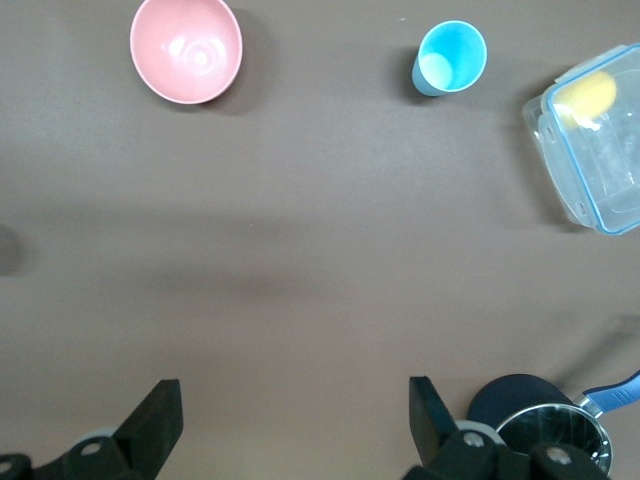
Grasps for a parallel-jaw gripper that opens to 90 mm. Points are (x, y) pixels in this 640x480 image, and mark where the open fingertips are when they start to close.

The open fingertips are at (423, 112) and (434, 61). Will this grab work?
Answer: Yes

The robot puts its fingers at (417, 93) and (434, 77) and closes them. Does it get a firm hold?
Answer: Yes

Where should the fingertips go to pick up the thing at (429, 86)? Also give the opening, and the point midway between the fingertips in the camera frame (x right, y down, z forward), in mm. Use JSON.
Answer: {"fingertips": [[419, 95], [433, 77]], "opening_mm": 27, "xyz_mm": [128, -192, 476]}

